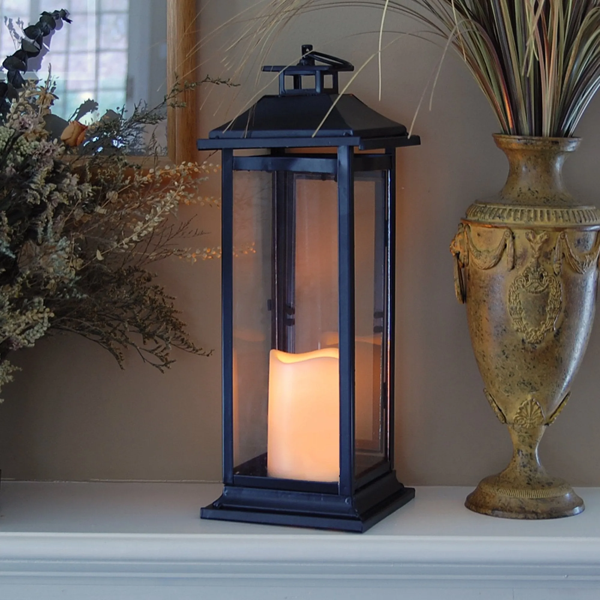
Q: What's the range from the camera to the lantern glass panel @ column 285, row 327, in feet?
A: 4.1 ft
Q: need distance the spot at pixel column 340, row 452 to the lantern pitched roof @ column 309, row 112
(Unit: feet)
A: 1.0 ft
Q: Compute the depth of the led pillar candle in camera coordinates. (Unit: feet)
A: 4.1 ft
Q: distance the lantern glass panel @ column 285, row 327 and the black metal lantern @ column 309, row 304
(Unit: feet)
A: 0.1 ft
Q: Find the distance between the spot at pixel column 154, row 430 and the camera. (Unit: feet)
A: 4.6 ft
